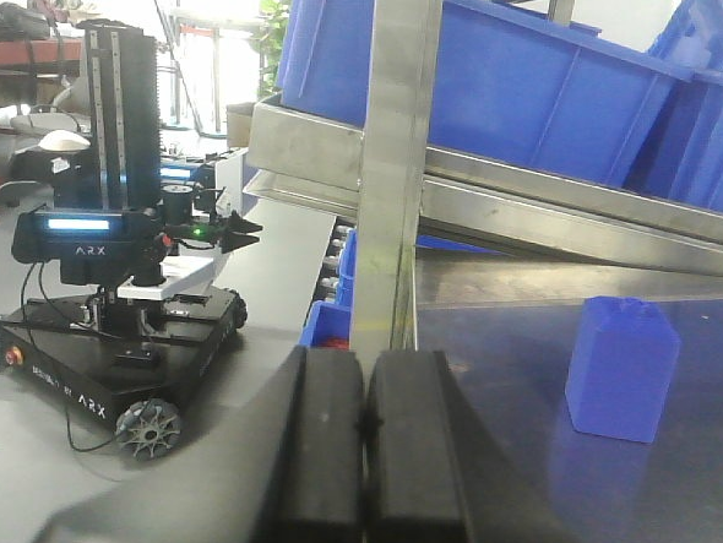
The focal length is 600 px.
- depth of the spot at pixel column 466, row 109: 70.1cm.
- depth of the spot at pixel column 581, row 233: 65.3cm.
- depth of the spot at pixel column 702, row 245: 66.7cm.
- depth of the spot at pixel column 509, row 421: 36.5cm.
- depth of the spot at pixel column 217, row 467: 7.5cm.
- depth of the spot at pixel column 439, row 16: 55.5cm.
